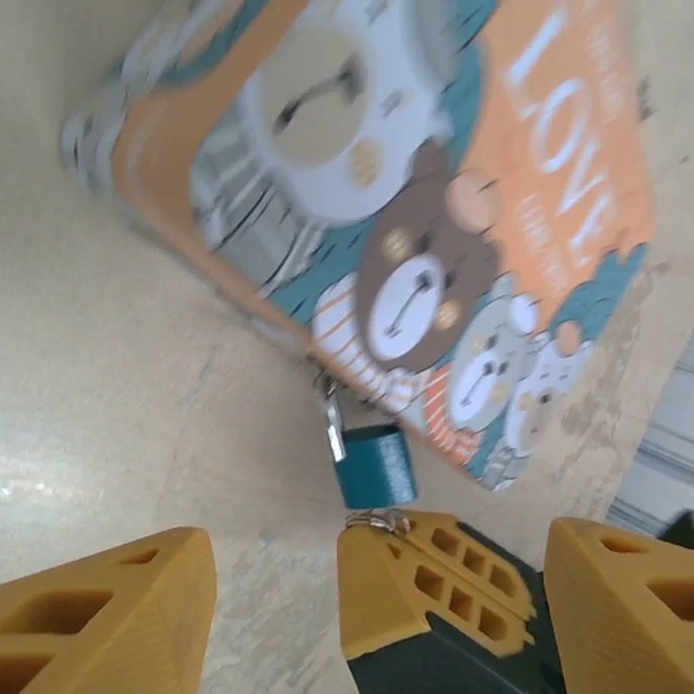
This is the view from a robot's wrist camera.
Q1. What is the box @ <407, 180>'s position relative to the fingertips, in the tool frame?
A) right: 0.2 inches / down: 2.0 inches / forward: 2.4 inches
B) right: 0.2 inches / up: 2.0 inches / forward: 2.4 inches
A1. B

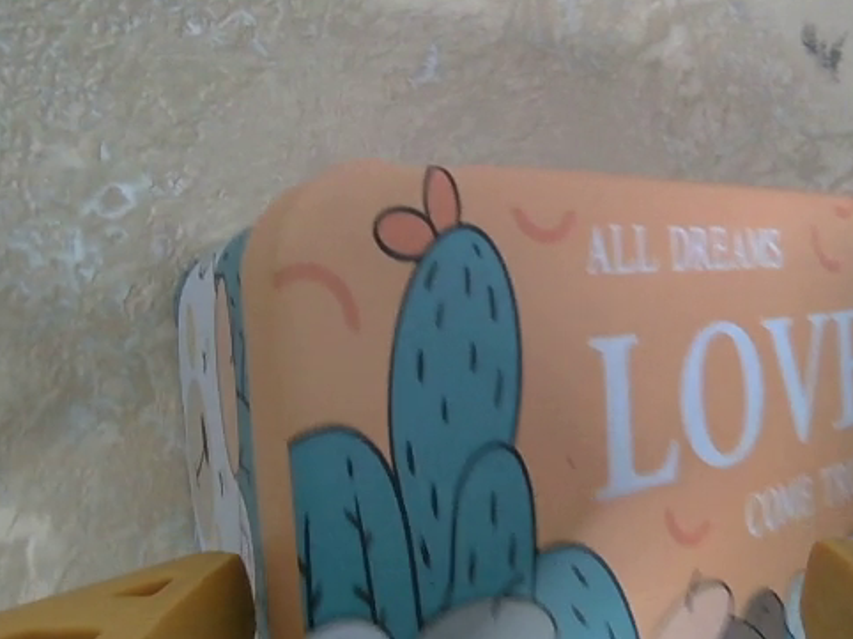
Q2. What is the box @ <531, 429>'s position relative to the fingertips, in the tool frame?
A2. Right: 0.0 inches / up: 0.6 inches / forward: 0.5 inches

